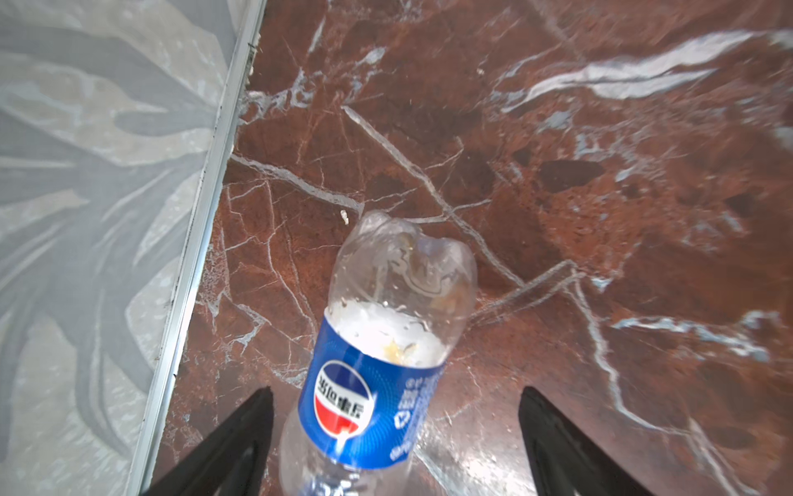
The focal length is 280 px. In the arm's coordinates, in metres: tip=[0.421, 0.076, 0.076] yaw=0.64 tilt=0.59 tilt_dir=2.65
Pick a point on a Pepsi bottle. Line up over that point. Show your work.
Pepsi bottle: pixel (377, 356)
Spot straight below the gripper: (399, 395)
Offset right in the picture ≈ -0.007 m
Offset up in the picture ≈ 0.014 m
Picture right, in the arm's axes = (cos(yaw), sin(yaw)) = (cos(0.64), sin(0.64)) = (0.802, 0.597)
Picture up, in the arm's axes = (-sin(yaw), cos(yaw)) = (-0.597, 0.802)
Move = offset right × picture right + offset up × picture up = -0.007 × (0.802, 0.597) + 0.014 × (-0.597, 0.802) = (-0.014, 0.007) m
New position = tip + move = (0.421, 0.076) + (-0.014, 0.007) = (0.407, 0.083) m
Distance to move = √((-0.014)² + 0.007²) = 0.016 m
Lined up before the move (within 0.02 m)? 0.016 < 0.02, so yes
